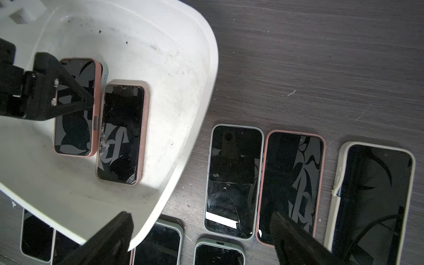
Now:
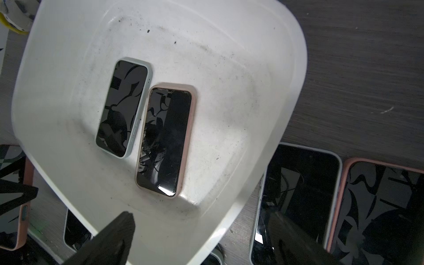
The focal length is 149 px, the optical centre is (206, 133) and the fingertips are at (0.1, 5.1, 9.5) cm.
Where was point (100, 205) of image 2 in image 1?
[61, 202]
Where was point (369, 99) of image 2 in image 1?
[280, 85]
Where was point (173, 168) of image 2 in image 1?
[132, 157]
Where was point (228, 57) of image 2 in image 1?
[174, 55]
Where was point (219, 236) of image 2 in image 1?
[162, 205]
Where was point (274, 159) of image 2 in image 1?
[216, 138]
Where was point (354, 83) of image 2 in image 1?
[269, 74]
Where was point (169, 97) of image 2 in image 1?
[123, 92]
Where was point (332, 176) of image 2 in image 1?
[257, 146]
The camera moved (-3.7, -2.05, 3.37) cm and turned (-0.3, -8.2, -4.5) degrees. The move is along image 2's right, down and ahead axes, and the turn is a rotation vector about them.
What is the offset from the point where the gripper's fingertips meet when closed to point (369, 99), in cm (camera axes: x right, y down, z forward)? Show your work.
In image 1: (280, 85)
Lens distortion: small
Corrected for the turn = (280, 85) rotated by (0.3, 8.2, 4.5) degrees = (313, 87)
Shift in x = 313 - 369 = -56 px
Pixels from centre = 313 - 206 = 107 px
Depth = (focal length * move right - pixels from centre * move ahead) / shift = (149 * (-3.7) - 107 * 3.37) / (-56) = (-551.3 - 360.59) / (-56) = -911.89 / (-56) = 16.3 cm
Right of the camera ≈ 18.0 cm
Down from the camera ≈ -3.4 cm
From the fingertips = (right, down, depth) - fingertips = (18.0, -3.4, 16.3) - (0.1, 5.1, 9.5) = (17.9, -8.5, 6.8) cm
Would the fingertips close on that exact spot? no
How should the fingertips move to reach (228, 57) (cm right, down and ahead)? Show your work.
In image 1: (174, 55)
Lens distortion: small
Corrected for the turn = (174, 55) rotated by (0.3, 8.2, 4.5) degrees = (202, 54)
Shift in x = 202 - 228 = -26 px
Pixels from centre = 202 - 206 = -4 px
Depth = (focal length * move right - pixels from centre * move ahead) / shift = (149 * (-3.7) - (-4) * 3.37) / (-26) = (-551.3 - (-13.48)) / (-26) = -537.82 / (-26) = 20.7 cm
Right of the camera ≈ 3.1 cm
Down from the camera ≈ -9.8 cm
From the fingertips = (right, down, depth) - fingertips = (3.1, -9.8, 20.7) - (0.1, 5.1, 9.5) = (3.0, -14.9, 11.2) cm
Would the fingertips close on that exact spot? no
